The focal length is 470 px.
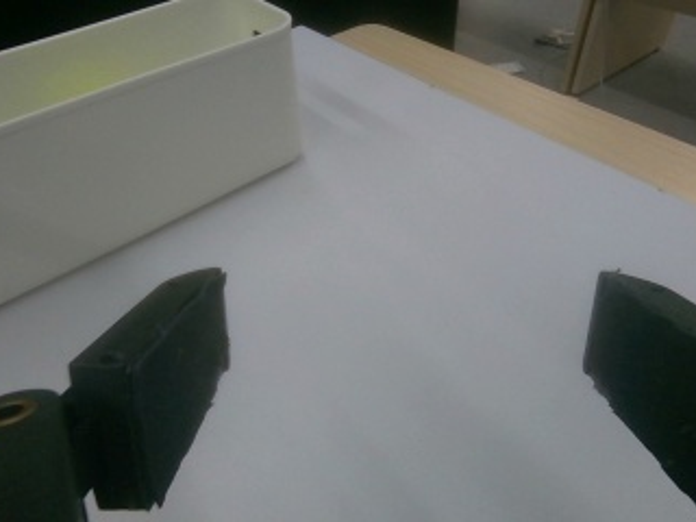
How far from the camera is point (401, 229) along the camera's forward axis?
289mm

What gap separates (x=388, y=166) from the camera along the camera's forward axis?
0.333 metres

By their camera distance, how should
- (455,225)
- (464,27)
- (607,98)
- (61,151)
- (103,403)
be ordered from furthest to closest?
(464,27) → (607,98) → (455,225) → (61,151) → (103,403)

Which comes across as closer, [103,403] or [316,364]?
[103,403]

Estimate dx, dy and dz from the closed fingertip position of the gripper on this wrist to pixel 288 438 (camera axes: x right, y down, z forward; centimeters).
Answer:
(-3.8, 7.1, 9.6)

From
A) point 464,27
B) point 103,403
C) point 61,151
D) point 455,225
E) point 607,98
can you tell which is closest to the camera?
point 103,403

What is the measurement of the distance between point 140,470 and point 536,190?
0.292m

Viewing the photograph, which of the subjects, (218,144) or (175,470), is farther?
(218,144)

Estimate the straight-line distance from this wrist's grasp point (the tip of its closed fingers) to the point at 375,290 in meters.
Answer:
0.148

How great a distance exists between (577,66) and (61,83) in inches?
65.50

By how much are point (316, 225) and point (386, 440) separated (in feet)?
0.467

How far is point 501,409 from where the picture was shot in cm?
20.8

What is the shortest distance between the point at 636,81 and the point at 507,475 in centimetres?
193.9

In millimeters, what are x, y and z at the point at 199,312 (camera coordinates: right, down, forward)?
(-26, 9, 83)

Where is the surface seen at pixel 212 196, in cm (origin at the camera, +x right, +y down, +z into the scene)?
(-8.8, -4.2, 31.1)

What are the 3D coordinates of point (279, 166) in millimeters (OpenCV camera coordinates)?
(-47, -66, 331)

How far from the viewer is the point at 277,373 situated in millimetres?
230

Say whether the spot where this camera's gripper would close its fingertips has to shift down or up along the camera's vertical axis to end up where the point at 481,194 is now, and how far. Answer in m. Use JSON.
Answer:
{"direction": "up", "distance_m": 0.050}

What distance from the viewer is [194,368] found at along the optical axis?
8.1 cm

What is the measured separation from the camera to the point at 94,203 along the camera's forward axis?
26.4 centimetres

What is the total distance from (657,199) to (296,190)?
23.2 cm

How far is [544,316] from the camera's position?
23.8 cm

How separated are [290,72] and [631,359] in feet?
0.859

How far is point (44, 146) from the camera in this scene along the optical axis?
0.232 m

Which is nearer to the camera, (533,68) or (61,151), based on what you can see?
(61,151)

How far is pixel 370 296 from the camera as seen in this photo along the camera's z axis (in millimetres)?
256

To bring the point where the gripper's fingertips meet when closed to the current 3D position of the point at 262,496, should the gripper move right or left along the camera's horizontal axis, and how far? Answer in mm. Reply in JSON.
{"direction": "left", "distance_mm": 47}
